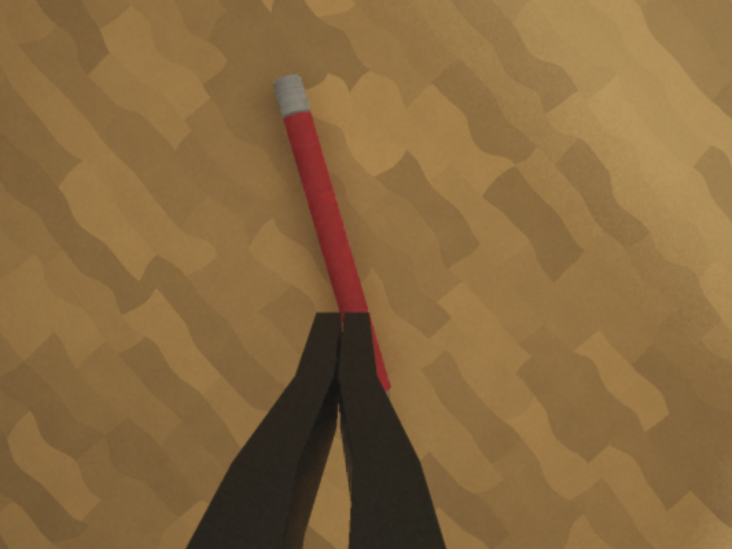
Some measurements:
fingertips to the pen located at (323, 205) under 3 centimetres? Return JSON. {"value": false}
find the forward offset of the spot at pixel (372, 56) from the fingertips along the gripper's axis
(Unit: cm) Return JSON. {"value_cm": 10.8}
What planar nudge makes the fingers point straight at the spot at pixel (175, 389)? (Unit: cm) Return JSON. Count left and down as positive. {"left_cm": 7.0, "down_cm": 6.3}
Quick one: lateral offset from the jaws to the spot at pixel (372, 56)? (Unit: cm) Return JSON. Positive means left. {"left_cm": -0.7}
